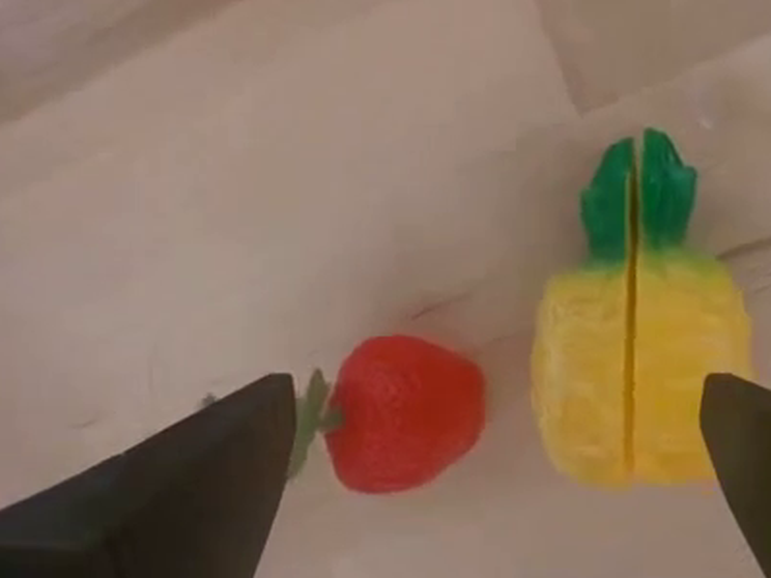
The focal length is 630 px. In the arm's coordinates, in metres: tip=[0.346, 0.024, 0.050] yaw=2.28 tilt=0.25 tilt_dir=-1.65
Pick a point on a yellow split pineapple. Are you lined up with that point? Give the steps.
Yellow split pineapple: pixel (638, 372)
Going straight down, the gripper lands at: (528, 309)
Error right in the picture: about 0.025 m
Error up in the picture: about -0.002 m
Picture right, in the arm's axes = (cos(yaw), sin(yaw)) = (cos(2.28), sin(2.28)) = (-0.651, 0.759)
Picture up, in the arm's axes = (-sin(yaw), cos(yaw)) = (-0.759, -0.651)
Move = error right * picture right + error up * picture up = 0.025 * (-0.651, 0.759) + (-0.002) * (-0.759, -0.651) = (-0.015, 0.020) m
Goal = tip + move = (0.346, 0.024) + (-0.015, 0.020) = (0.331, 0.044) m
Distance to move = sqrt((-0.015)^2 + 0.020^2) = 0.025 m
Lined up (within 0.02 m)? 0.025 >= 0.02, so no
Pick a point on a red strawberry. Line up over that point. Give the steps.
Red strawberry: pixel (402, 412)
Going straight down, the gripper lands at: (528, 309)
Error right in the picture: about -0.027 m
Error up in the picture: about -0.019 m
Picture right, in the arm's axes = (cos(yaw), sin(yaw)) = (cos(2.28), sin(2.28)) = (-0.651, 0.759)
Picture up, in the arm's axes = (-sin(yaw), cos(yaw)) = (-0.759, -0.651)
Move = error right * picture right + error up * picture up = -0.027 * (-0.651, 0.759) + (-0.019) * (-0.759, -0.651) = (0.032, -0.008) m
Goal = tip + move = (0.346, 0.024) + (0.032, -0.008) = (0.378, 0.016) m
Distance to move = sqrt(0.032^2 + (-0.008)^2) = 0.033 m
Lined up to begin with (within 0.02 m)? 0.033 >= 0.02, so no
